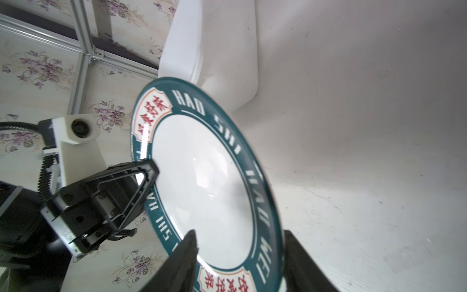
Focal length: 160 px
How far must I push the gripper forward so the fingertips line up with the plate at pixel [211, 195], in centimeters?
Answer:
4.5
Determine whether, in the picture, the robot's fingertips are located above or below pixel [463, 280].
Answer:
above
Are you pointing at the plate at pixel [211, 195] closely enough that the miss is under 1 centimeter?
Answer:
no
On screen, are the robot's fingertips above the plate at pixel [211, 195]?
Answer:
no
